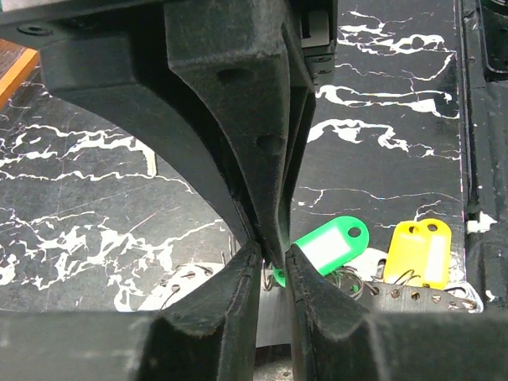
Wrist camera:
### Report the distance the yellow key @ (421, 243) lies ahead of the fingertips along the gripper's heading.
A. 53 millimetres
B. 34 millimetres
B

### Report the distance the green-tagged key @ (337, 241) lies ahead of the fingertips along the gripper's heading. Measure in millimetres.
12 millimetres

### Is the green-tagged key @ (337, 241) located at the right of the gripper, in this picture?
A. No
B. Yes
B

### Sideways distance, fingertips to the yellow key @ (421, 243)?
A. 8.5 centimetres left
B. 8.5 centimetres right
B

